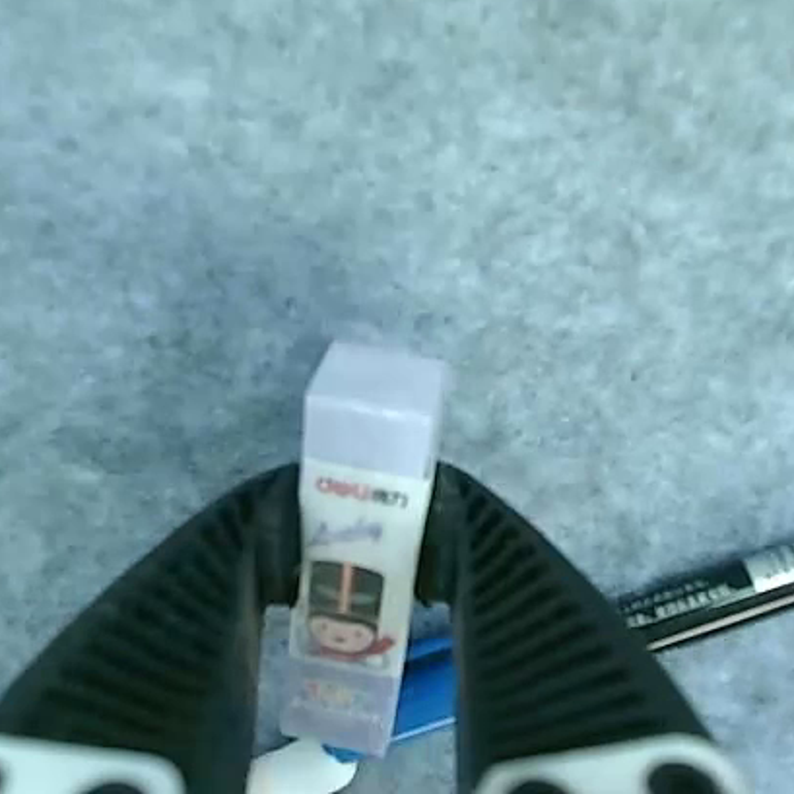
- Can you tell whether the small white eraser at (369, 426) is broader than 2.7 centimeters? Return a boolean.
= false
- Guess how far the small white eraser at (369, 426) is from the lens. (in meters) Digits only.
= 0.112
